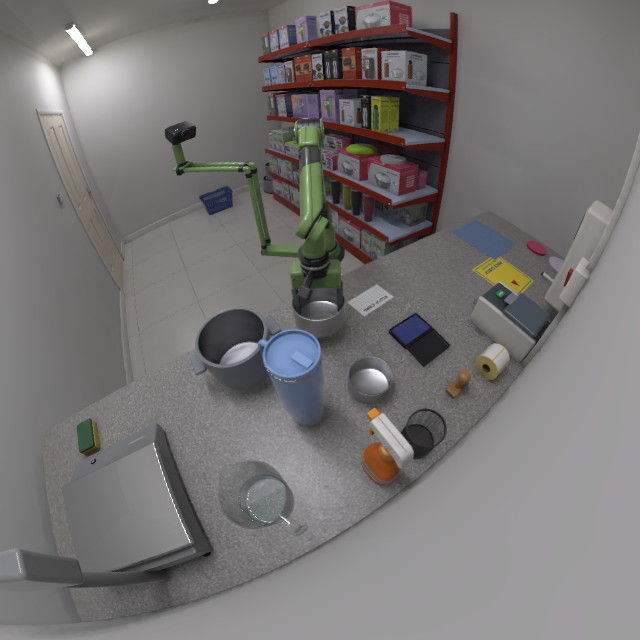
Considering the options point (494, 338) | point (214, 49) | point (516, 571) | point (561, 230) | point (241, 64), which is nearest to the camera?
point (516, 571)

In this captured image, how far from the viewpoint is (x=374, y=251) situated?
2213mm

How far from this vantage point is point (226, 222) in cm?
317.7

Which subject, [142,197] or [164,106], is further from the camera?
[142,197]

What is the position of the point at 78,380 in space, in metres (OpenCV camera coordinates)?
(-1.205, 0.302, 1.022)

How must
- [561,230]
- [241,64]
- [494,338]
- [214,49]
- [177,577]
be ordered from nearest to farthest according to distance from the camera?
[177,577], [494,338], [561,230], [214,49], [241,64]

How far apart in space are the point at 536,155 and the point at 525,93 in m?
0.389

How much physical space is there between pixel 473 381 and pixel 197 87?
13.146 ft

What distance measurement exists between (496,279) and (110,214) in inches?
161.82

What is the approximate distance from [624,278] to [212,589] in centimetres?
72.6

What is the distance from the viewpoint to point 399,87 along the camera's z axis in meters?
1.205

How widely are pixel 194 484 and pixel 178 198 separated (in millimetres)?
3823

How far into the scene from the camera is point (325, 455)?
558 millimetres

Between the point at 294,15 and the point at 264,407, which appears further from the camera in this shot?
the point at 294,15

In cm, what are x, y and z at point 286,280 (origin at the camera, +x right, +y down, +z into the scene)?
(-28.2, -33.3, 234.8)

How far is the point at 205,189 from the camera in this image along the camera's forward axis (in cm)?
343.9

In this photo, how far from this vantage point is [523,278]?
0.889m

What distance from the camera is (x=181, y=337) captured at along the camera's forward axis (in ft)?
6.577

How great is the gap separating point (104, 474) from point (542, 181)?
7.439ft

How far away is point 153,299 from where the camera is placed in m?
2.336

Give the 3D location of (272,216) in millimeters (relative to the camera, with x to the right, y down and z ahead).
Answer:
(-563, -1226, 3159)

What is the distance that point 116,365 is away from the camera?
5.206 feet

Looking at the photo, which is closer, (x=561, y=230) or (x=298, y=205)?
(x=561, y=230)
